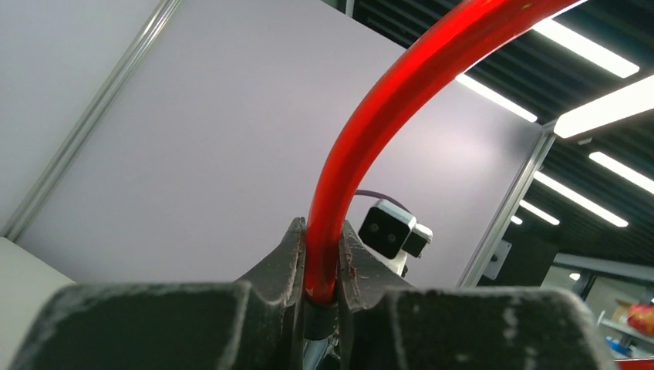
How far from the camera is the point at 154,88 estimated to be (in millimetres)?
858

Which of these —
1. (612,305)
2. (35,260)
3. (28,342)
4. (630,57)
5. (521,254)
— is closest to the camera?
(28,342)

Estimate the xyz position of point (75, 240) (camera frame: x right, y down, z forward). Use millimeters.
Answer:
(-631, 135, 817)

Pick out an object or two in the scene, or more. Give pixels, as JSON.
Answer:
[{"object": "red cable", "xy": [401, 85]}]

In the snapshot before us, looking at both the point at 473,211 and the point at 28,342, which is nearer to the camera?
the point at 28,342

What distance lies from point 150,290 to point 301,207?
801 millimetres

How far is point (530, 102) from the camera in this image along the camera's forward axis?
2.646 meters

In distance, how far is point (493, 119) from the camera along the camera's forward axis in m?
0.862

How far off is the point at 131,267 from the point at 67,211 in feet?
0.714

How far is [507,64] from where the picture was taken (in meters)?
2.470

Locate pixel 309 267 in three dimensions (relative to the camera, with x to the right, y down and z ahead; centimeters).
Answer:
(-0.6, 2.7, 10.9)

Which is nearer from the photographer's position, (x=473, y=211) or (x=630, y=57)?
(x=473, y=211)

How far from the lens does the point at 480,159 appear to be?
2.794 ft

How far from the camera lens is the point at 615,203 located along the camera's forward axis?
3.135 metres

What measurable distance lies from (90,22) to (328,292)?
89.0 centimetres

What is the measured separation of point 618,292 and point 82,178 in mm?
5543

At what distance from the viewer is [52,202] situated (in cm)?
82.6

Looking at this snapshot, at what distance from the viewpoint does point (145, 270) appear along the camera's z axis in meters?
0.812
